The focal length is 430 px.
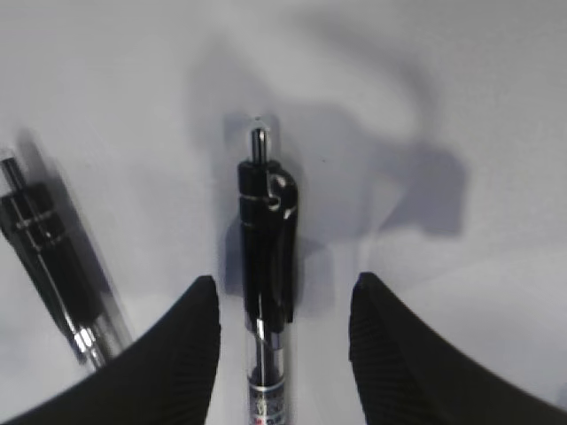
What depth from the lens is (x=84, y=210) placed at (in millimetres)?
126

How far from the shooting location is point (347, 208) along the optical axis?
0.398 ft

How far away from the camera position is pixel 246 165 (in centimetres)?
11.3

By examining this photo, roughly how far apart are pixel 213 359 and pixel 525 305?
9.0 centimetres

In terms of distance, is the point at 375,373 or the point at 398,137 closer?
the point at 375,373

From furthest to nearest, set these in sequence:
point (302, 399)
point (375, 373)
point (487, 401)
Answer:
point (302, 399) → point (375, 373) → point (487, 401)

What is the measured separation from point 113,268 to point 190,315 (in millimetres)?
51

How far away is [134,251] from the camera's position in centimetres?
12.9

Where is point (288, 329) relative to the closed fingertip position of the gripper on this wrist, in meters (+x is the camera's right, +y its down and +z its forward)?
(0.002, 0.016, 0.013)

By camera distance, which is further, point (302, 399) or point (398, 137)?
point (302, 399)

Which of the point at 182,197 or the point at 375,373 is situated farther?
the point at 182,197

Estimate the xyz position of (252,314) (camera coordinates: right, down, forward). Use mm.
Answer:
(-9, 34, 124)

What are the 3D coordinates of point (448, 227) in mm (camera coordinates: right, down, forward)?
(46, 9, 121)

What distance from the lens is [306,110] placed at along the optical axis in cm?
11.4

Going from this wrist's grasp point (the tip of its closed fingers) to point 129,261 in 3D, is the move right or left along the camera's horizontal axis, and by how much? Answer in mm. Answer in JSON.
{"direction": "left", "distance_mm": 45}

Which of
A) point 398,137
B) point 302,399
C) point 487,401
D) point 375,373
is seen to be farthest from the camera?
point 302,399

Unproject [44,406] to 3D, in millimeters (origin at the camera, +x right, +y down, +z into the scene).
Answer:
(-35, 31, 63)

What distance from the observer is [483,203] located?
119mm

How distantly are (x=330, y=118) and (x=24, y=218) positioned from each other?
0.284 ft

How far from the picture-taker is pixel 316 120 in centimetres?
11.5

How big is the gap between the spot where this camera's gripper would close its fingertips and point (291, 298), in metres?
0.007

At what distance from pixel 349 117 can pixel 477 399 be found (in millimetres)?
72

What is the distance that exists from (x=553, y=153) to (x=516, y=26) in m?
0.03

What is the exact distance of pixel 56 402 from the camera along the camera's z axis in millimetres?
64

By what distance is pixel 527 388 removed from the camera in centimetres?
13.6

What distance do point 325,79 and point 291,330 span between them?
0.248ft

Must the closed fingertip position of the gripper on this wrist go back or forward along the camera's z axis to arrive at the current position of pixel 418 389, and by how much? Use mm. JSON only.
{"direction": "back", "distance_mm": 53}
